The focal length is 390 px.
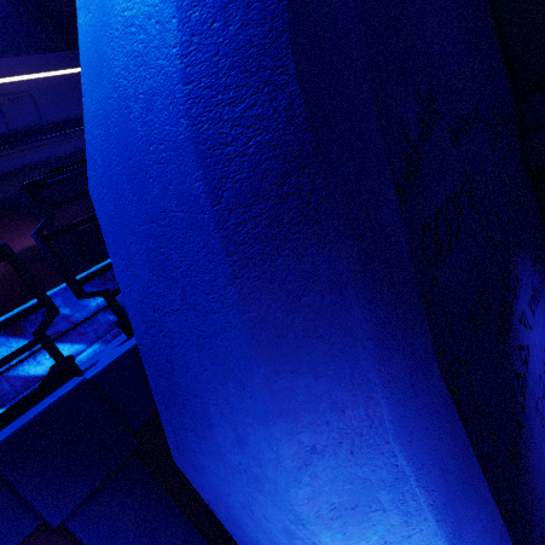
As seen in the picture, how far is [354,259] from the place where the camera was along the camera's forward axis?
1.46m

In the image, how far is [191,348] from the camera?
1750 millimetres

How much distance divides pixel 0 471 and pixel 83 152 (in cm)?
831

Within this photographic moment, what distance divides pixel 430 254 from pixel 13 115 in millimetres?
7964

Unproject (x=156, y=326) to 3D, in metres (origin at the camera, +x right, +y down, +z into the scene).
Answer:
(-0.54, 0.26, 1.92)

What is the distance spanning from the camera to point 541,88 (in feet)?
18.4

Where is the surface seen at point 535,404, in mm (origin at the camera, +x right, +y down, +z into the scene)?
(3039, 1517, 4089)

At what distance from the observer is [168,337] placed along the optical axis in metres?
1.87

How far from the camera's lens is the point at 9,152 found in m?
7.61

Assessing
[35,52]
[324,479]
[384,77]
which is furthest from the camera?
[35,52]

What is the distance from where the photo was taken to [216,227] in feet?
4.77

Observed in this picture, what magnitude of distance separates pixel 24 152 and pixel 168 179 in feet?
25.1

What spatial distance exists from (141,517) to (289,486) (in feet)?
5.58

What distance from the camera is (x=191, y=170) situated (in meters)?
1.47

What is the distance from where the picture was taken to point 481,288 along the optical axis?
3.37 meters

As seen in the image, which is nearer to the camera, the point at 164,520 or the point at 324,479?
the point at 324,479

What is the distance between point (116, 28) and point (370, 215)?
1.40 metres

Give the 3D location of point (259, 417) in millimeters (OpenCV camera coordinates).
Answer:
(-44, 570, 1520)

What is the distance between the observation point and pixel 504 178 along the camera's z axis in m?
4.57

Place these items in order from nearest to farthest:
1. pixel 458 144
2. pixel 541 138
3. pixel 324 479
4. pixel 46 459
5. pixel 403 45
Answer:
pixel 324 479, pixel 46 459, pixel 403 45, pixel 458 144, pixel 541 138

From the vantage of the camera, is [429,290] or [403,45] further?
[403,45]

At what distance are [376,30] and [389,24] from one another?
0.28 meters

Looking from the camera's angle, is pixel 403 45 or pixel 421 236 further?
pixel 403 45
